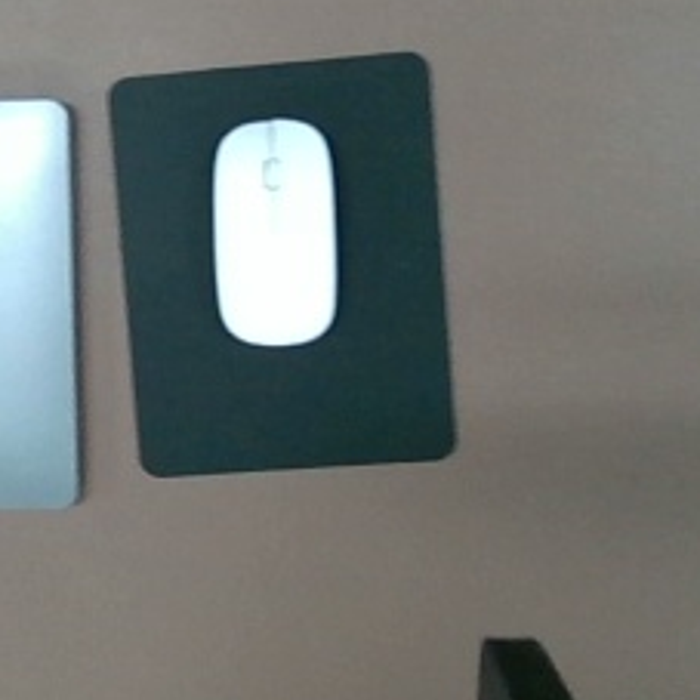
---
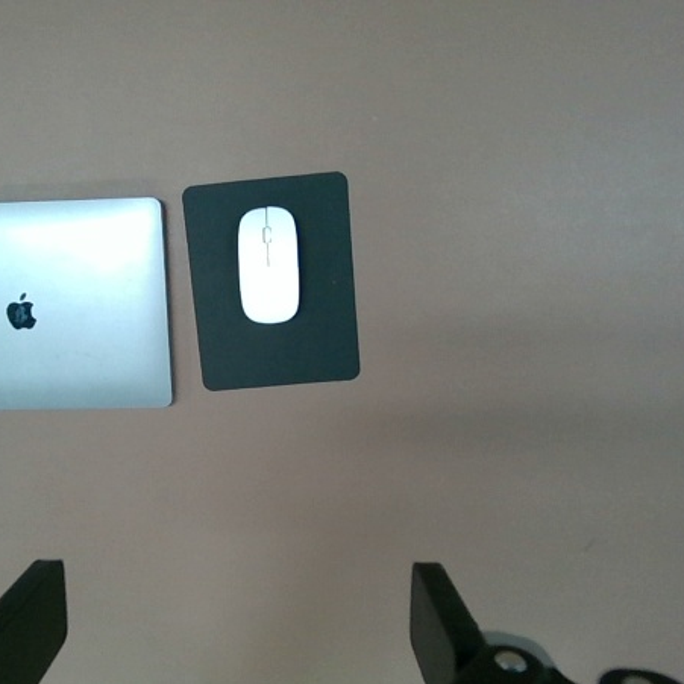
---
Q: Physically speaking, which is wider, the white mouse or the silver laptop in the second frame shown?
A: the silver laptop
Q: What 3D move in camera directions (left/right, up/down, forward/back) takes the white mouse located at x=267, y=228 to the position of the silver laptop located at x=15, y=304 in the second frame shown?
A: 0.258 m left, 0.070 m down, 0.028 m forward
